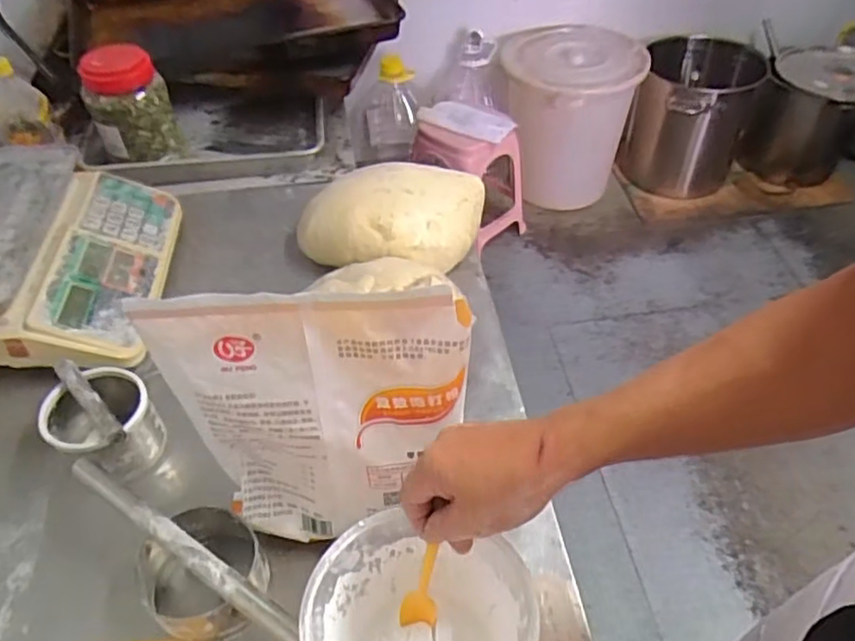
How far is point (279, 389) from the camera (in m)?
0.507
